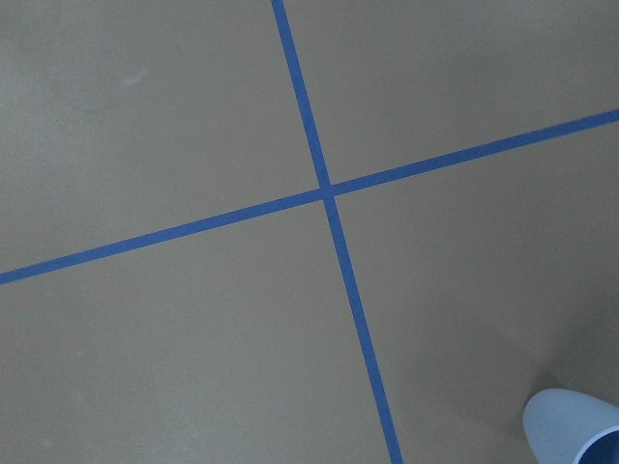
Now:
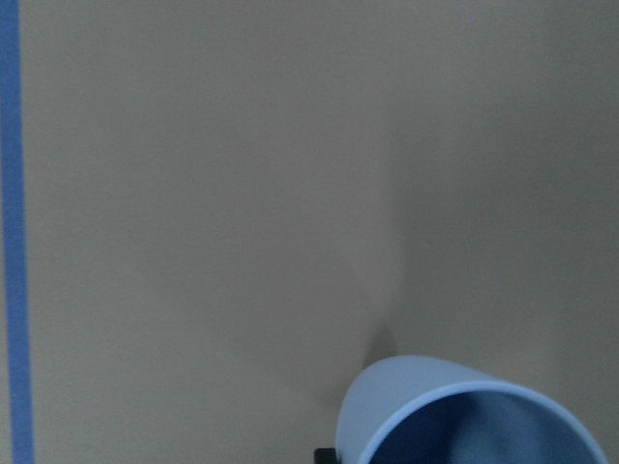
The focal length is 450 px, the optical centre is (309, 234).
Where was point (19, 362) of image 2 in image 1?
[386, 428]
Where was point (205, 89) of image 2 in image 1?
[453, 252]
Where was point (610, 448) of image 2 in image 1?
out of view
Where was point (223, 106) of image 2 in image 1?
[466, 259]
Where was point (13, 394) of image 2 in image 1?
[386, 446]
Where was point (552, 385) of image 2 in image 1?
out of view
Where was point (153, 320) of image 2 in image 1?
[453, 391]
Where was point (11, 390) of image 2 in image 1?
[384, 444]
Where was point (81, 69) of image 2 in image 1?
[384, 259]
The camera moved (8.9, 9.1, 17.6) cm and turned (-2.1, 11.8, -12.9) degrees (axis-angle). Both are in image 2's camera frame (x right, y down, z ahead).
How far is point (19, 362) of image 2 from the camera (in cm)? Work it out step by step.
Same point in image 1: (386, 428)
Lens distortion: small
Corrected for the turn = (386, 428) rotated by (2.1, -11.8, 12.9) degrees = (250, 410)
Disparity in x = 250 - 19 = 231 px
Pixels from centre = 250 - 309 = -59 px
Depth = (focal length × move right - pixels from centre × move ahead) / disparity = (450 × 8.9 - (-59) × 17.6) / 231 = (4005 - (-1038.4)) / 231 = 5043.4 / 231 = 21.8 cm
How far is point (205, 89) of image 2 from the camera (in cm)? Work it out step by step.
Same point in image 1: (453, 252)
Lens distortion: small
Corrected for the turn = (453, 252) rotated by (2.1, -11.8, 12.9) degrees = (351, 255)
Disparity in y = 255 - 89 = 166 px
Pixels from centre = 255 - 234 = 21 px
Depth = (focal length × move down - pixels from centre × move ahead) / disparity = (450 × 9.1 - 21 × 17.6) / 166 = (4095 - 369.6) / 166 = 3725.4 / 166 = 22.4 cm
